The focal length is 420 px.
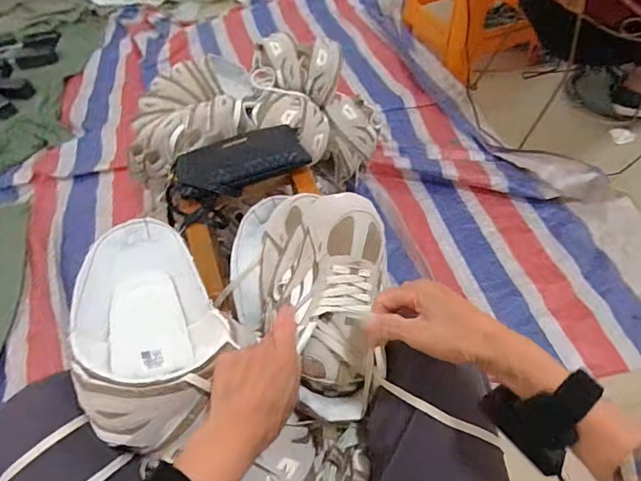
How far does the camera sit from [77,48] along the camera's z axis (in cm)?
150.2

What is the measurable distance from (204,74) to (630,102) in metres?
1.15

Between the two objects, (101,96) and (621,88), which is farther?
(101,96)

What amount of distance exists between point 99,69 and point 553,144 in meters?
1.49

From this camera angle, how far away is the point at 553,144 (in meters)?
1.23

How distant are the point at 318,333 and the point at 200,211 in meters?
0.35

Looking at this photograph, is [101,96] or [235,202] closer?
[235,202]

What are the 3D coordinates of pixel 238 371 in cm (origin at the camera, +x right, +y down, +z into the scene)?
(-7.2, 11.7, 37.3)

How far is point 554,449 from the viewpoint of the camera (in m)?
0.31

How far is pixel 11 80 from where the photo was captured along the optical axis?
143.7cm

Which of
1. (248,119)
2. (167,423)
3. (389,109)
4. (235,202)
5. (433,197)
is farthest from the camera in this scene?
(389,109)

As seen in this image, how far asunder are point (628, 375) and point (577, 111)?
825 millimetres

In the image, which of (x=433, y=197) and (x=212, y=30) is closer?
(x=433, y=197)

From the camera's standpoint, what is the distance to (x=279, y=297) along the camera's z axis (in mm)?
494

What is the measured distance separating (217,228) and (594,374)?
74.1cm

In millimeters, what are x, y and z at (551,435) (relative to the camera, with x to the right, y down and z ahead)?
(179, 151, 312)

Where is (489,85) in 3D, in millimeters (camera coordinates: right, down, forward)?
(528, -483, 1271)

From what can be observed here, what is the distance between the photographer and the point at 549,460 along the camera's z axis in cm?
31.3

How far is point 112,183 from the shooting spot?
115.3cm

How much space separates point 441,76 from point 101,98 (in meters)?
1.07

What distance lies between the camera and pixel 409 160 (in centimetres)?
108.5

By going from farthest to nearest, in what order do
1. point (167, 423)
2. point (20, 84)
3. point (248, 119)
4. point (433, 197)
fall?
point (20, 84)
point (433, 197)
point (248, 119)
point (167, 423)

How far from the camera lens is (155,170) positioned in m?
0.83
